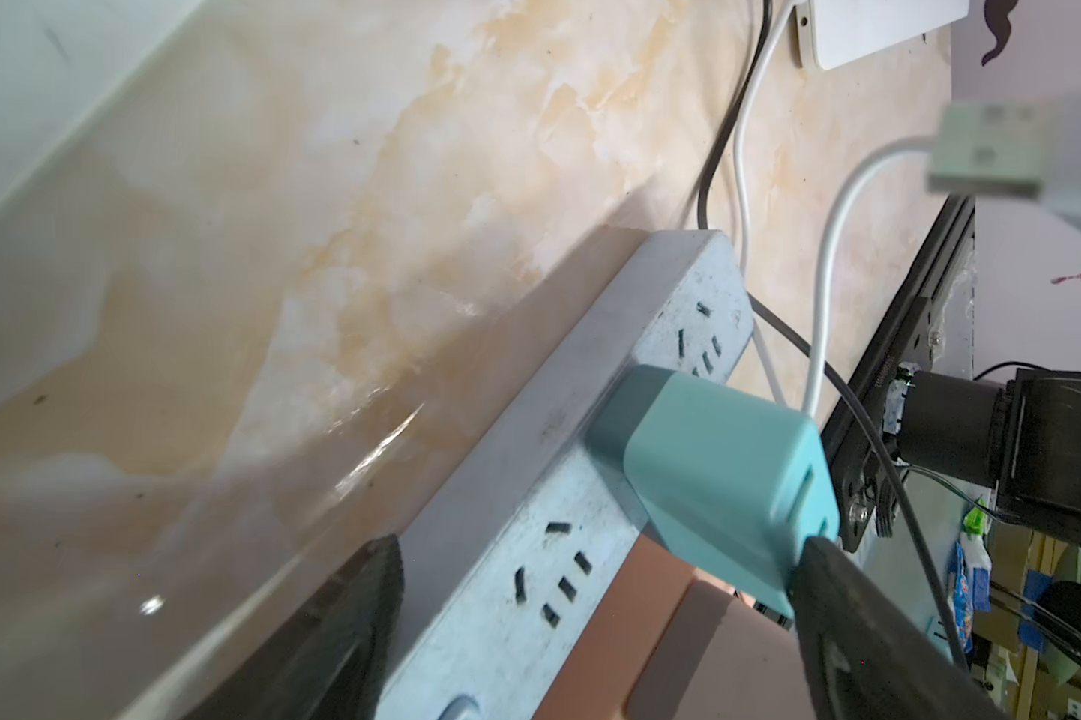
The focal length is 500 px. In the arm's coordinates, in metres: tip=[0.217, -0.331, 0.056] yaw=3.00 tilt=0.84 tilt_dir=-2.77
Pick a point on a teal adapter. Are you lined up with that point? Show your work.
Teal adapter: at (713, 478)
Going straight down, the gripper lands at: (523, 532)
Error right in the image: about 0.023 m
Error up in the image: about 0.014 m
Image right, in the arm's axes = (cos(yaw), sin(yaw)) = (cos(3.00), sin(3.00)) = (-0.990, 0.141)
Image up, in the arm's axes = (-sin(yaw), cos(yaw)) = (-0.141, -0.990)
Move = error right * image right + error up * image up = 0.023 * (-0.990, 0.141) + 0.014 * (-0.141, -0.990) = (-0.025, -0.011) m
Goal = tip + move = (0.217, -0.331) + (-0.025, -0.011) = (0.192, -0.342) m
Distance to move = sqrt((-0.025)^2 + (-0.011)^2) = 0.027 m
Lined up (within 0.02 m)? 0.027 >= 0.02, so no
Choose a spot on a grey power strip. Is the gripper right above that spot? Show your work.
Grey power strip: at (548, 478)
Going straight down, the gripper lands at: (523, 532)
Error right in the image: about 0.007 m
Error up in the image: about 0.009 m
Image right, in the arm's axes = (cos(yaw), sin(yaw)) = (cos(3.00), sin(3.00)) = (-0.990, 0.141)
Image up, in the arm's axes = (-sin(yaw), cos(yaw)) = (-0.141, -0.990)
Move = error right * image right + error up * image up = 0.007 * (-0.990, 0.141) + 0.009 * (-0.141, -0.990) = (-0.008, -0.008) m
Goal = tip + move = (0.217, -0.331) + (-0.008, -0.008) = (0.209, -0.339) m
Distance to move = sqrt((-0.008)^2 + (-0.008)^2) = 0.011 m
Lined up (within 0.02 m)? 0.011 < 0.02, so yes
